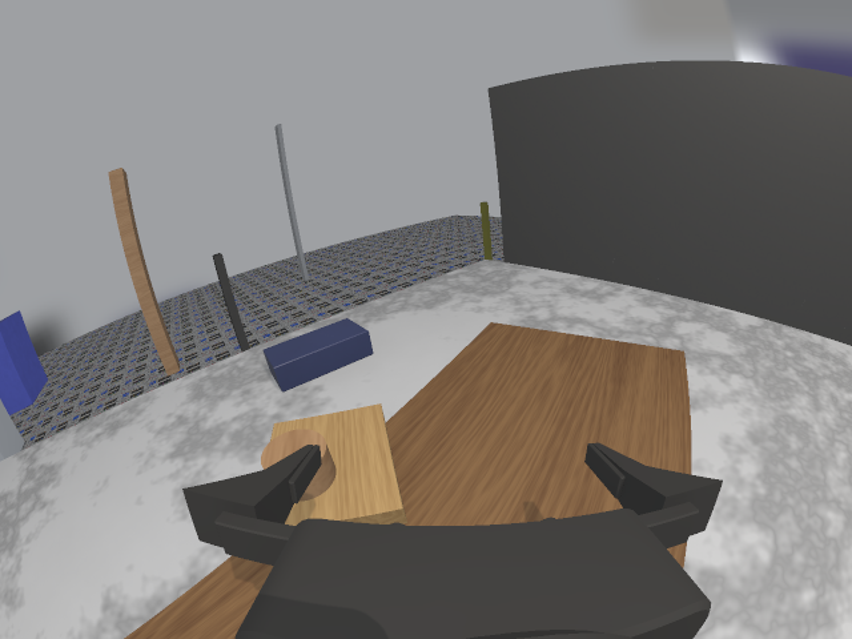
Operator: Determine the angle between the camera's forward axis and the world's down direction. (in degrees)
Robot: 67 degrees
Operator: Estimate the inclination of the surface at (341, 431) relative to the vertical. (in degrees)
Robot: 90 degrees
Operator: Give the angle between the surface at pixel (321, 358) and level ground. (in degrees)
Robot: 89 degrees
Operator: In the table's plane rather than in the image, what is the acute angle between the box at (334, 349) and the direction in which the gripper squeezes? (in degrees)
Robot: 38 degrees
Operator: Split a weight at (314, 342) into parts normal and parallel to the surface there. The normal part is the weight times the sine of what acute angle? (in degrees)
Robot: 89 degrees
